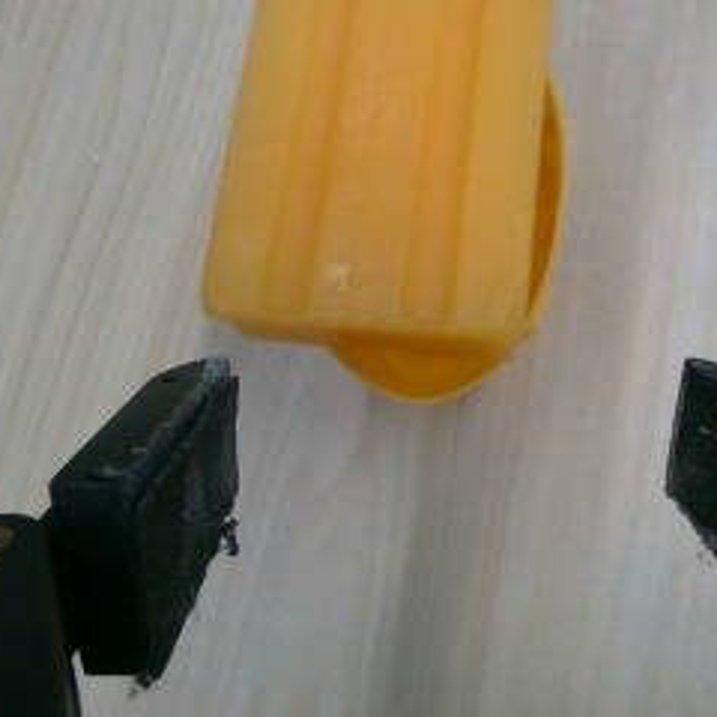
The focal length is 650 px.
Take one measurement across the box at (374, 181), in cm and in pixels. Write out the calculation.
Actual span ≈ 8.1 cm
Opposite edges: (227, 156), (559, 214)
Apparent span = √((559 - 227)² + (214 - 156)²) = 337 px
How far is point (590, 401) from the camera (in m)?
0.206
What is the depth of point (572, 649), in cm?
19.1
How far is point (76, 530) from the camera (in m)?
0.066
